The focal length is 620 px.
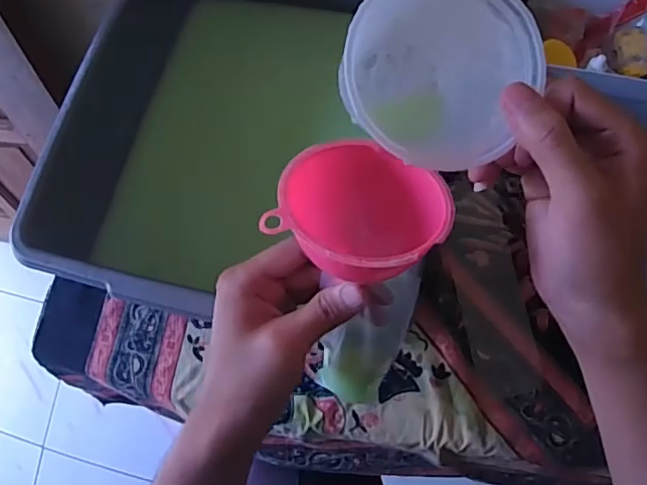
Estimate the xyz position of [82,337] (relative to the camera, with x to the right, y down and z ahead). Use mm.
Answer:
(-217, 88, 525)

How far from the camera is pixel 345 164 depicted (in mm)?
305

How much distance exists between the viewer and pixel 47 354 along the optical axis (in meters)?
0.527

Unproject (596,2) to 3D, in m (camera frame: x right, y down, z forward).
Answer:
(0.285, -0.246, 0.562)

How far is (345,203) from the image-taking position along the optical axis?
31.0 centimetres

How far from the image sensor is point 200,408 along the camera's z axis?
33.4 centimetres

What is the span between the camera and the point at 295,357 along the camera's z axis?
31.9 centimetres

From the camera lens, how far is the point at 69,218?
19.05 inches

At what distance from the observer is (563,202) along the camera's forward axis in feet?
0.794

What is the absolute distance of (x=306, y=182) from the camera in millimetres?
292

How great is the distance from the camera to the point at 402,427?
0.489 meters
